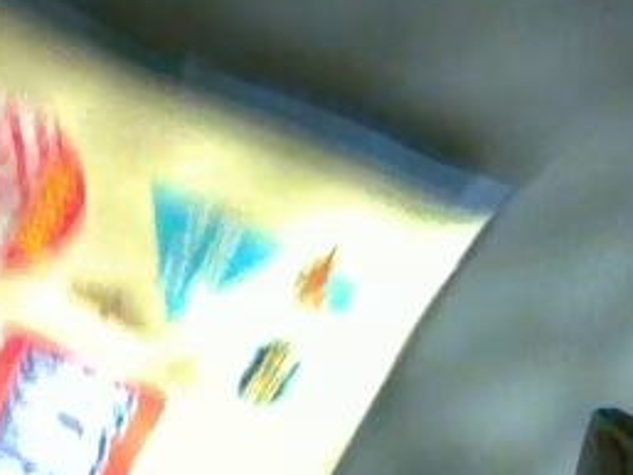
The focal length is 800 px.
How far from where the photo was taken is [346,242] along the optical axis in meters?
0.19

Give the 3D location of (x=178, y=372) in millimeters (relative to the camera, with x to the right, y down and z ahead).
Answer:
(-34, 33, 197)

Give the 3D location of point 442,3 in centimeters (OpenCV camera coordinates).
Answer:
(3.0, -5.7, 19.7)

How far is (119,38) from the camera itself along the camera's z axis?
0.20m

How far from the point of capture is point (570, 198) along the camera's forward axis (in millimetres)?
203

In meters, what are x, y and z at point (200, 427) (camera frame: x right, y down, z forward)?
(-0.029, 0.047, 0.200)

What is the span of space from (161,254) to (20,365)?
0.05 m

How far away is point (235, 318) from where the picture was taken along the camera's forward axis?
196mm

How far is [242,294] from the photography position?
195 mm

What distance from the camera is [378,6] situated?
19.7 cm

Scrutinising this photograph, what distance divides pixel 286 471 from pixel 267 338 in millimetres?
35

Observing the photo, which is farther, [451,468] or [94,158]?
[451,468]

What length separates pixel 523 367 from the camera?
0.21 meters

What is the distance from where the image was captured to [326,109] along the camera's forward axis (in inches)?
7.91

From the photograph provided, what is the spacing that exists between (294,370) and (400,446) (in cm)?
3.8

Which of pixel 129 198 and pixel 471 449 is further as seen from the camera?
pixel 471 449

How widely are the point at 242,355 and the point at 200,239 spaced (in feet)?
0.10

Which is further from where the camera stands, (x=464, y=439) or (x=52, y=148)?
(x=464, y=439)

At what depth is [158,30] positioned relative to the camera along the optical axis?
0.20 metres

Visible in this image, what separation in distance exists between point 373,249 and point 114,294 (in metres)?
0.06

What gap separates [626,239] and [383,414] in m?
0.07
